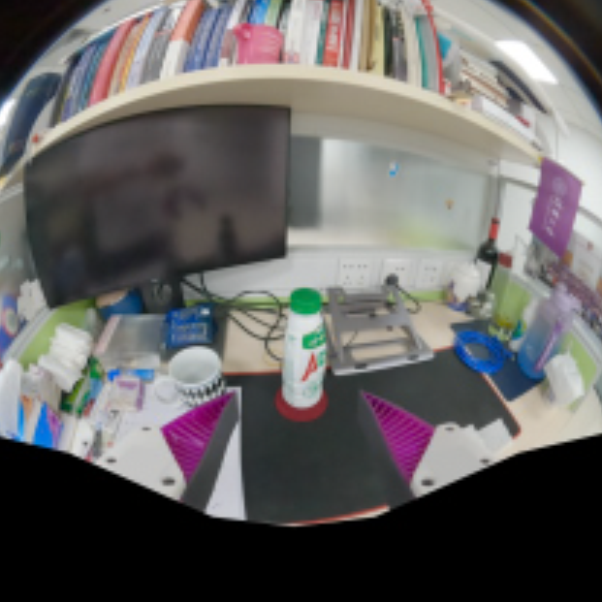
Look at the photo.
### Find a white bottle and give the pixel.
(306, 353)

